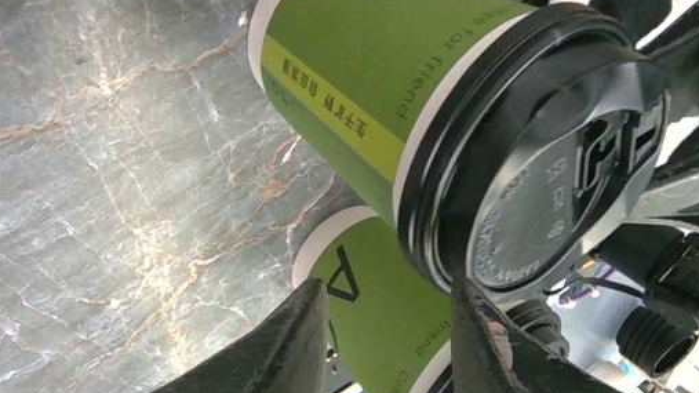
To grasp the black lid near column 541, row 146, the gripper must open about 7.7 centimeters.
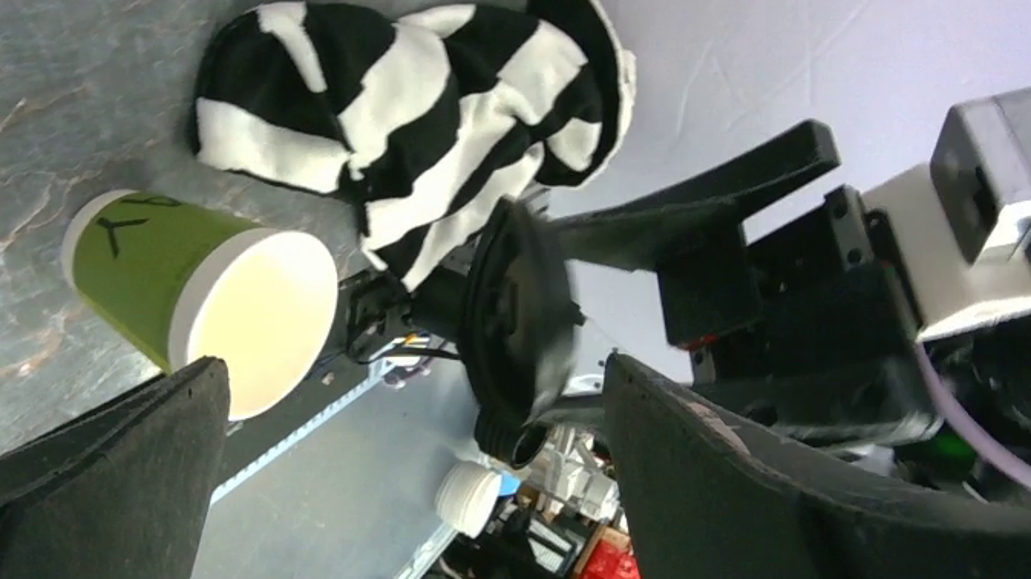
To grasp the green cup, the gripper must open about 7.0 centimeters.
